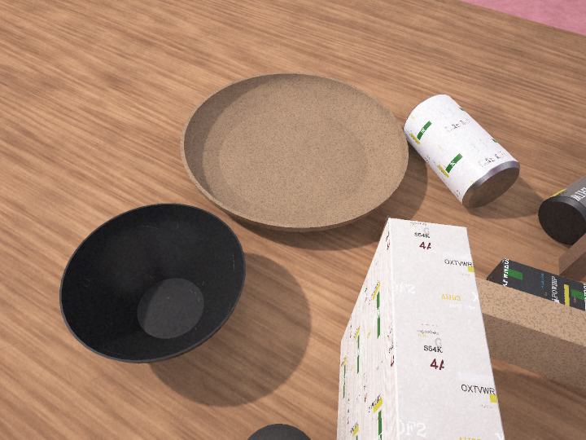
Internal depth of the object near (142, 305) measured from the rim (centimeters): 6cm
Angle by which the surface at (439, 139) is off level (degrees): 56°
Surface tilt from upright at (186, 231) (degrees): 30°
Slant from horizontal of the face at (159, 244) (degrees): 55°
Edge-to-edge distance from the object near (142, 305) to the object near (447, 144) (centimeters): 24cm
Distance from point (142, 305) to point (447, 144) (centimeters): 34cm
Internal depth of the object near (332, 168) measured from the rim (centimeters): 3cm
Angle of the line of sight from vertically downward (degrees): 37°
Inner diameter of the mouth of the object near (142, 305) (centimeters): 13cm
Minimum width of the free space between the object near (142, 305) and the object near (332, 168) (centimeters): 4cm
